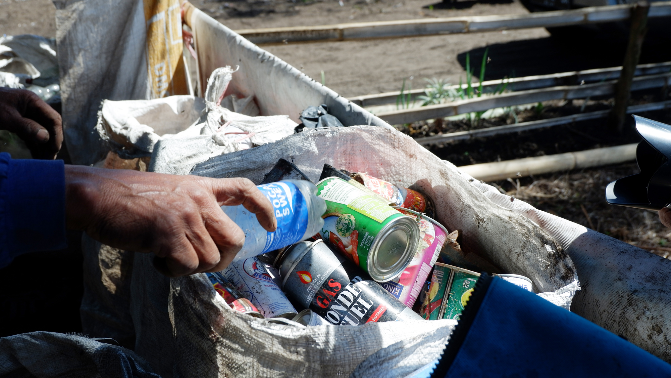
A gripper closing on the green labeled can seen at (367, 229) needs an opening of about 7.5 cm.
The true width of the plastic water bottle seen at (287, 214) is 6.9 cm.
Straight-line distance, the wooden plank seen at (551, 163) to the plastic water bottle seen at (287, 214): 100.6 cm.
